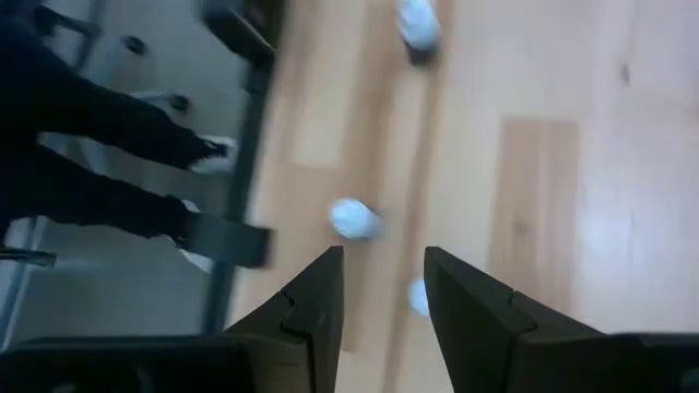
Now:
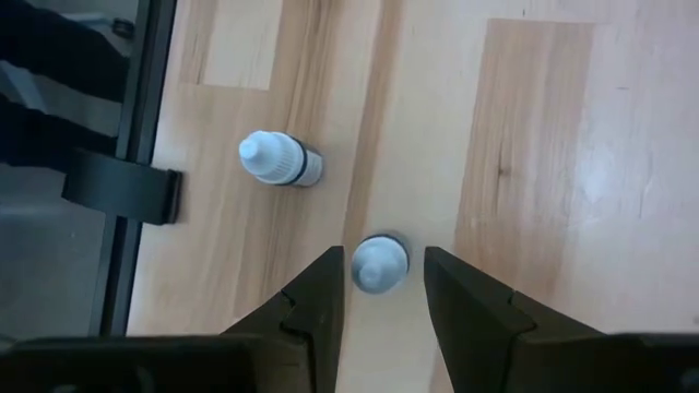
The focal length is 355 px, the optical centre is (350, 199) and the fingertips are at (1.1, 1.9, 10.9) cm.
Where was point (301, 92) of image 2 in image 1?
[364, 169]
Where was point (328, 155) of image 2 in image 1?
[385, 216]
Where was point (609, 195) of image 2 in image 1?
[605, 246]
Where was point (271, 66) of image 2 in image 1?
[340, 150]
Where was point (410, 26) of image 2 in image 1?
[444, 123]
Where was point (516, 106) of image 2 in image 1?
[526, 179]
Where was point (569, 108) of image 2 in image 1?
[567, 181]
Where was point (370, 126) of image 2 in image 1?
[418, 194]
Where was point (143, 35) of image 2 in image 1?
[244, 128]
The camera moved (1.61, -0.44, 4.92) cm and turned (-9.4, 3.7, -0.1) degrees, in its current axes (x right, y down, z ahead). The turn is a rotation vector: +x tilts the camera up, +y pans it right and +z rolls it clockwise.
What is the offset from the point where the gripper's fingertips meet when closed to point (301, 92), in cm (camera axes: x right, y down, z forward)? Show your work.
In image 1: (364, 169)
Lens distortion: small
With the camera's turn undone = (364, 169) rotated by (9.4, -3.7, 0.1) degrees = (341, 109)
Disparity in x = 341 - 301 = 40 px
Pixels from centre = 341 - 350 = -9 px
Depth = (focal length · move right - pixels from centre · move ahead) / disparity = (355 · 1.61 - (-9) · 4.92) / 40 = (571.55 - (-44.28)) / 40 = 615.83 / 40 = 15.4 cm
Right of the camera = (x - centre x) · depth / focal length = (301 - 350) · 15.4 / 355 = -2.1 cm
Down from the camera = (y - centre y) · depth / focal length = (92 - 199) · 15.4 / 355 = -4.6 cm
Offset = (right, down, depth) - fingertips = (-2.1, -4.6, 15.4) - (1.1, 1.9, 10.9) = (-3.2, -6.5, 4.5) cm
Would closing now pinch that exact spot? no
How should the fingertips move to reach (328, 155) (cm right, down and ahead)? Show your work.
In image 1: (385, 216)
Lens distortion: small
With the camera's turn undone = (385, 216) rotated by (9.4, -3.7, 0.1) degrees = (362, 158)
Disparity in x = 362 - 328 = 34 px
Pixels from centre = 362 - 350 = 12 px
Depth = (focal length · move right - pixels from centre · move ahead) / disparity = (355 · 1.61 - 12 · 4.92) / 34 = (571.55 - 59.04) / 34 = 512.51 / 34 = 15.1 cm
Right of the camera = (x - centre x) · depth / focal length = (328 - 350) · 15.1 / 355 = -0.9 cm
Down from the camera = (y - centre y) · depth / focal length = (155 - 199) · 15.1 / 355 = -1.9 cm
Offset = (right, down, depth) - fingertips = (-0.9, -1.9, 15.1) - (1.1, 1.9, 10.9) = (-2.0, -3.8, 4.2) cm
Would closing now pinch that exact spot? no
